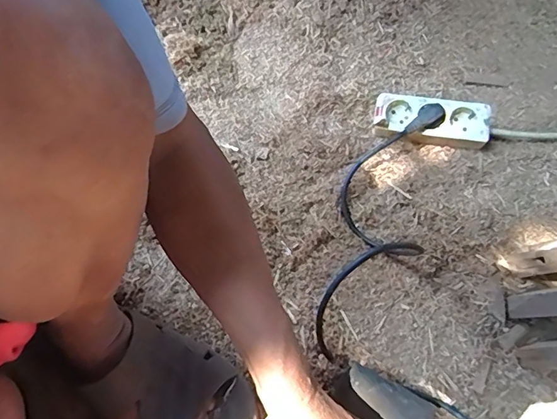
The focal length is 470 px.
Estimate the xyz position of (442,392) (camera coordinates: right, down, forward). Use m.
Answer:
(0.177, 0.198, 0.506)

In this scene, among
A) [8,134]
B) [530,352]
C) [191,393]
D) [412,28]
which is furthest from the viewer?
[412,28]

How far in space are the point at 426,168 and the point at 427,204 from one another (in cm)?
6.2

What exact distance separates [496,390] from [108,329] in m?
0.416

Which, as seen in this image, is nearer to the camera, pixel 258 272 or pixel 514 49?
pixel 258 272

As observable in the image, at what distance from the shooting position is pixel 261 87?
73.4cm

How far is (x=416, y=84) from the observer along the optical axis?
0.745 metres

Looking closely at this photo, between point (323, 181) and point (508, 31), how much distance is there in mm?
503

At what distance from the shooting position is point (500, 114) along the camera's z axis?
0.734 metres

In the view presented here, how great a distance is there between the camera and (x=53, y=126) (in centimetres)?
16.0

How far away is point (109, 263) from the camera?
30.5 cm

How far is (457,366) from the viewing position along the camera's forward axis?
523mm

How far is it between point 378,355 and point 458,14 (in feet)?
2.074

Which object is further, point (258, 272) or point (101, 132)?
point (258, 272)

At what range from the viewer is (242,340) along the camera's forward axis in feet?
1.227

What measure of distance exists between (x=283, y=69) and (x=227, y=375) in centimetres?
47.0

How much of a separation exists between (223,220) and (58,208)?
0.178m

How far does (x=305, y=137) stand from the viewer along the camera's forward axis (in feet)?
2.240

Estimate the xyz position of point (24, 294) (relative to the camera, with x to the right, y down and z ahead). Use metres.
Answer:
(-0.122, 0.041, 0.226)

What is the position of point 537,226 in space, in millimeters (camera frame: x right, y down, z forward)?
(348, 22, 630)

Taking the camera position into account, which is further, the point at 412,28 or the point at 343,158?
the point at 412,28

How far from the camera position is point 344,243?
0.618 m

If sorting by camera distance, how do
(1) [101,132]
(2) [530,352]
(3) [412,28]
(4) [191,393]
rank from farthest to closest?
(3) [412,28] → (2) [530,352] → (4) [191,393] → (1) [101,132]
